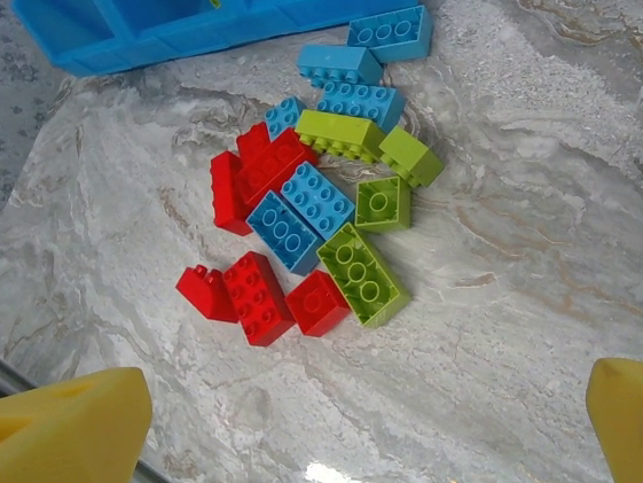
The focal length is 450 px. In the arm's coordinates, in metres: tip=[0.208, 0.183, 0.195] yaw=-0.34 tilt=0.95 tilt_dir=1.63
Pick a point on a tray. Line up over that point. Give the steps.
Tray: at (259, 17)
Spot straight below the gripper: (527, 394)
Offset right in the picture ≈ -0.163 m
Offset up in the picture ≈ 0.301 m
Picture right, in the arm's axes = (cos(yaw), sin(yaw)) = (cos(-0.34), sin(-0.34)) = (0.943, -0.333)
Picture up, in the arm's axes = (-sin(yaw), cos(yaw)) = (0.333, 0.943)
Move = offset right * picture right + offset up * picture up = -0.163 * (0.943, -0.333) + 0.301 * (0.333, 0.943) = (-0.053, 0.338) m
New position = tip + move = (0.208, 0.183) + (-0.053, 0.338) = (0.155, 0.521) m
Length of the move = sqrt((-0.053)^2 + 0.338^2) = 0.342 m
Already lined up (within 0.02 m)? 0.342 >= 0.02, so no
